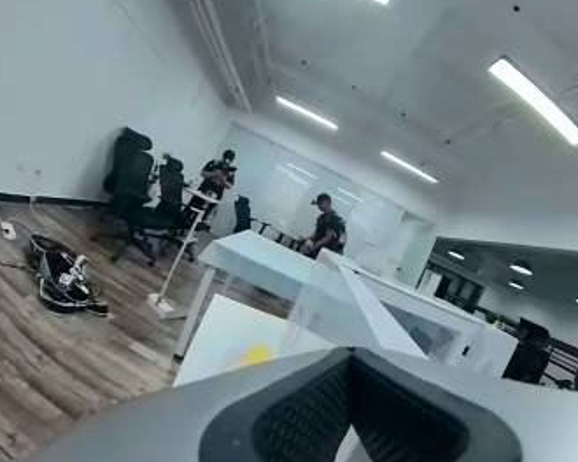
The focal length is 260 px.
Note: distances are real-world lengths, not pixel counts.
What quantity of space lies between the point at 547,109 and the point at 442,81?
1.98 meters

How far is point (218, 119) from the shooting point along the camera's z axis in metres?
5.31

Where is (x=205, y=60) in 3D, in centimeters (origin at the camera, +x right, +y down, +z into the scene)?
(-145.5, -272.7, 388.8)

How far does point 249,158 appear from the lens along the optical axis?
18.514 ft

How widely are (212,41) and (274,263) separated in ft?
11.79

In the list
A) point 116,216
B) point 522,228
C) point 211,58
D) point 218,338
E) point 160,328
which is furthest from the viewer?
point 211,58

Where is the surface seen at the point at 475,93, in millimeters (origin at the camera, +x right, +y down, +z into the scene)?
(2553, -1977, 2853)

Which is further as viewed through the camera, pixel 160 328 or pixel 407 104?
pixel 407 104

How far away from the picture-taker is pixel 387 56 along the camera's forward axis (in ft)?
10.48

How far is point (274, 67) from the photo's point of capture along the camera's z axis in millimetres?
4921

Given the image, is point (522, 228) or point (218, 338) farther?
point (522, 228)

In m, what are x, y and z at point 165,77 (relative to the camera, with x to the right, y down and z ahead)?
(-1.755, -2.031, 3.264)

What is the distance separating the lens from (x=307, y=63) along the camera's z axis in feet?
14.56

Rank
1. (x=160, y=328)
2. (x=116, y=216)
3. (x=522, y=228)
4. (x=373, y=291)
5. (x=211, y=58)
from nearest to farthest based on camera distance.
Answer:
(x=373, y=291) → (x=160, y=328) → (x=116, y=216) → (x=522, y=228) → (x=211, y=58)

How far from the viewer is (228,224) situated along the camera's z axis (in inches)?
214.75

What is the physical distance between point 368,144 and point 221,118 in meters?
3.23

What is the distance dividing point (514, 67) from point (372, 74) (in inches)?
111.12

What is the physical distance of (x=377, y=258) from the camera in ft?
1.66

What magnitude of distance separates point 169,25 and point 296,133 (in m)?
3.34

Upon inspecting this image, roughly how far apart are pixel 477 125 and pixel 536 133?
986 millimetres

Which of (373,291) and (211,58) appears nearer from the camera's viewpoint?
(373,291)

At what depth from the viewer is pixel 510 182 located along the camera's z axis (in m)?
3.65

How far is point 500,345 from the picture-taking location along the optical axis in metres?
0.42
